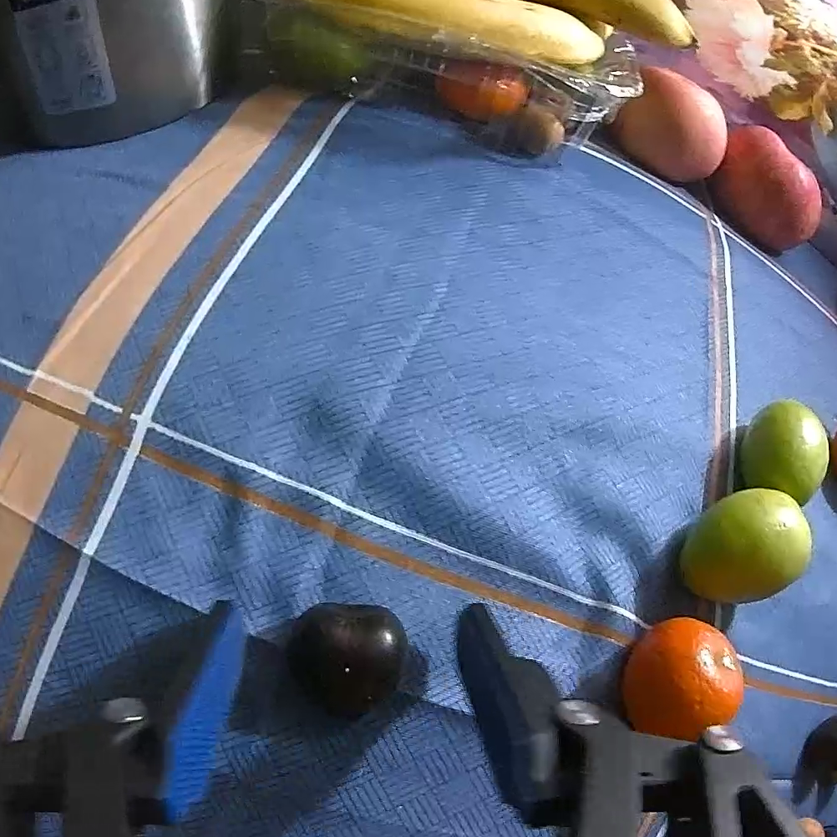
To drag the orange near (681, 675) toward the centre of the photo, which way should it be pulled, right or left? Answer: left
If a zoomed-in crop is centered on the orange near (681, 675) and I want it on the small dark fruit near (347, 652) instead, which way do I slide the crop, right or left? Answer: left
